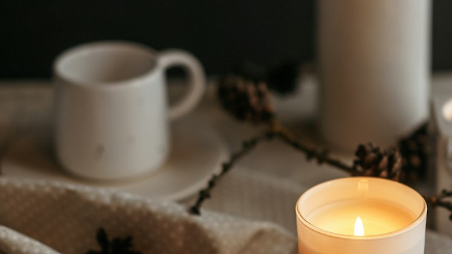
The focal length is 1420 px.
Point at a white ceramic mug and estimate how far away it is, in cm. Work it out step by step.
Position in the image: (118, 107)
Edge pixels: (60, 163), (183, 51)
Span in the image = √((183 - 60)² + (163 - 51)²) = 166 px
True span ≈ 12.3 cm
Depth = focal length · true span / span in the image = 1420 · 12.3 / 166 = 105.2 cm
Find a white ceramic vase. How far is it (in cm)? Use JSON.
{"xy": [373, 27], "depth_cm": 106.7}
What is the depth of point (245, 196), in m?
1.047
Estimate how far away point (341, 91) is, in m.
1.099
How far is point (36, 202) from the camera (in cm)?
98.6
